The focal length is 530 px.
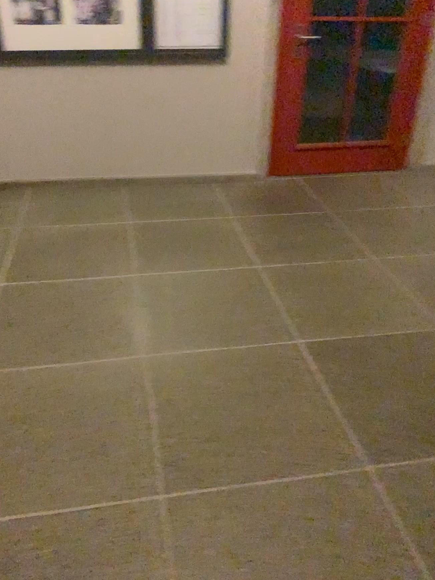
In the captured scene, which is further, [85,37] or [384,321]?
[85,37]

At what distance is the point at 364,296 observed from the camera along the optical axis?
2673 mm

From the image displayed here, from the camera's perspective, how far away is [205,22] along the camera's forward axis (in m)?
3.49

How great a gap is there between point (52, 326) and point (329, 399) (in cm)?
123

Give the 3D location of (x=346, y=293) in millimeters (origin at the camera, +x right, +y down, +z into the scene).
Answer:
(647, 18, 2692)

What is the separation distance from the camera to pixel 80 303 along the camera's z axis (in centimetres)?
253

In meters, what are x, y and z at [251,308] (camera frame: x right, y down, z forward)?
(0.16, 0.09, 2.56)

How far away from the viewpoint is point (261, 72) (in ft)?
12.2

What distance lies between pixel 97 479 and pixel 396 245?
2.25 meters

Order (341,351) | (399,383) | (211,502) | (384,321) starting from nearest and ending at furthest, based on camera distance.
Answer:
(211,502) < (399,383) < (341,351) < (384,321)

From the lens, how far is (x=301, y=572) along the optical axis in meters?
1.45

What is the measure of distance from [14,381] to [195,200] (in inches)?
79.8

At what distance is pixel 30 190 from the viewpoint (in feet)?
12.3

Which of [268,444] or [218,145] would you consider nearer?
[268,444]

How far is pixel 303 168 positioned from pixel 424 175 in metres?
0.97

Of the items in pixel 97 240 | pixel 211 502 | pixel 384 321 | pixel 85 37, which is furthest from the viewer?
pixel 85 37

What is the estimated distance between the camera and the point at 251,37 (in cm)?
359

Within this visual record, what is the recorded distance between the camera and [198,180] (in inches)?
157

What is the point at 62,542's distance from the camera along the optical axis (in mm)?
1495

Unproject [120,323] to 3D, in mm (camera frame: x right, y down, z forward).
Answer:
(-438, 153, 2410)

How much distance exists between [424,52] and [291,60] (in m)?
1.05

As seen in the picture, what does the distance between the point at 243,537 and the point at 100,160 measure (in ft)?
9.73

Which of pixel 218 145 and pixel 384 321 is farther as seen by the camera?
pixel 218 145
